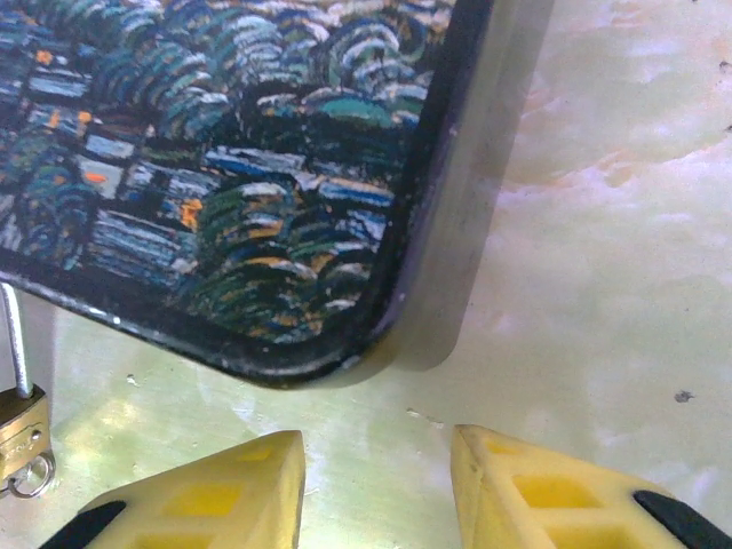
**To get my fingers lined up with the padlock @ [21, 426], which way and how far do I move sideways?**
Left by 4.3in.

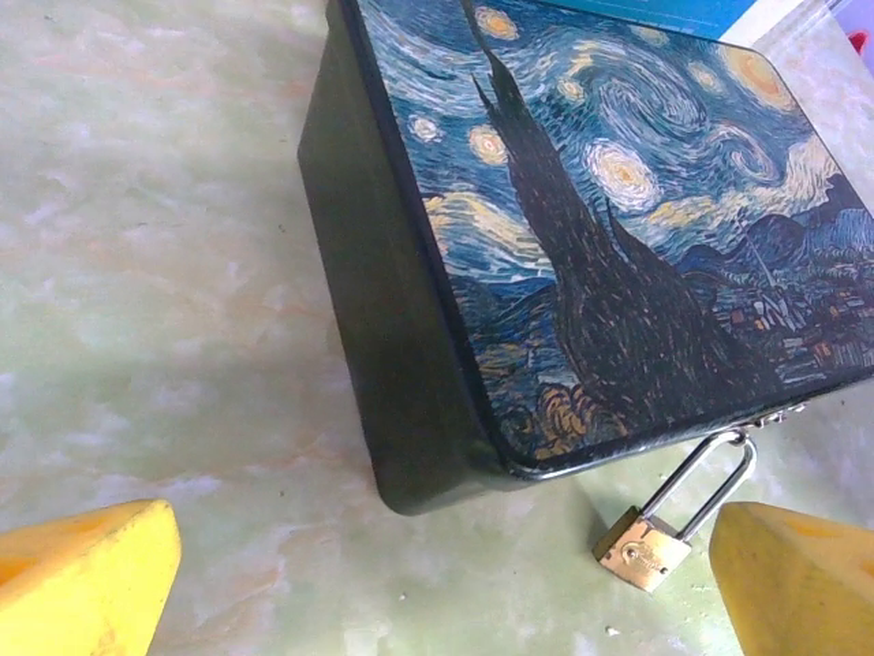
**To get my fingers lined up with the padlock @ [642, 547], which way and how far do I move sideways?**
Right by 3.0in.

